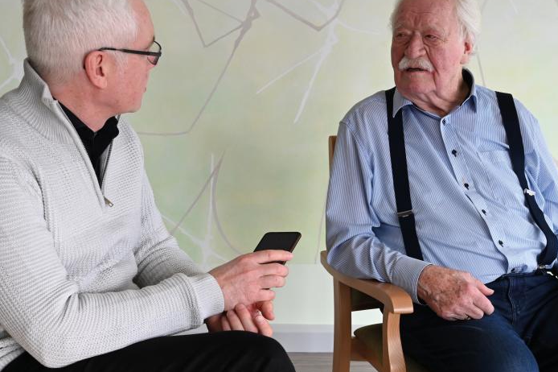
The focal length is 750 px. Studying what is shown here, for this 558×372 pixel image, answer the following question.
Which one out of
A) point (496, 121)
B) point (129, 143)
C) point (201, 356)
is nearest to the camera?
point (201, 356)

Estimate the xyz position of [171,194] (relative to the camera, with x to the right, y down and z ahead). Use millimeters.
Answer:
(-444, 35, 3111)

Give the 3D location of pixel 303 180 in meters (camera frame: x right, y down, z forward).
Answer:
(0.10, -0.02, 3.12)

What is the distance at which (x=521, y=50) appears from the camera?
120 inches

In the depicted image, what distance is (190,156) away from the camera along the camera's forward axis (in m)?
3.09

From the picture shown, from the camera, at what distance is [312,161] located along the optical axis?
3118 millimetres

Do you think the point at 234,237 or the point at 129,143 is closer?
the point at 129,143

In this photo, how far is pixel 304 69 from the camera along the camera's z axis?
3.05 meters

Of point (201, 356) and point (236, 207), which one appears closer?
point (201, 356)

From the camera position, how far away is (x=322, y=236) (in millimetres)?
3151

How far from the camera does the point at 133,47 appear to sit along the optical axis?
1.56m

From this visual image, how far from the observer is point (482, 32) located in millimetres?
3070

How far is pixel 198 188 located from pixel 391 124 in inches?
46.4

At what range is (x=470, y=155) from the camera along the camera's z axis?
212 cm

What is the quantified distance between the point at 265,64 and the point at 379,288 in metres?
1.44

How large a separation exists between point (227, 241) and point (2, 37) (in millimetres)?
1212

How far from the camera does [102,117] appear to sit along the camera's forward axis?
1.63 metres

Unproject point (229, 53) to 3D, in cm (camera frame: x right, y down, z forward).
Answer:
(-20, -54, 303)

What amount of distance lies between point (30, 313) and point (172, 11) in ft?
6.28

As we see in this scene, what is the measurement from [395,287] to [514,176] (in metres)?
0.55

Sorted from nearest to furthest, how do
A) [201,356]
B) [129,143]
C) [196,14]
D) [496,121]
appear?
1. [201,356]
2. [129,143]
3. [496,121]
4. [196,14]

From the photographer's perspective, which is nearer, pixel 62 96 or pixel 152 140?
pixel 62 96

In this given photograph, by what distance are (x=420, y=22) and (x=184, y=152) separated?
1.27m
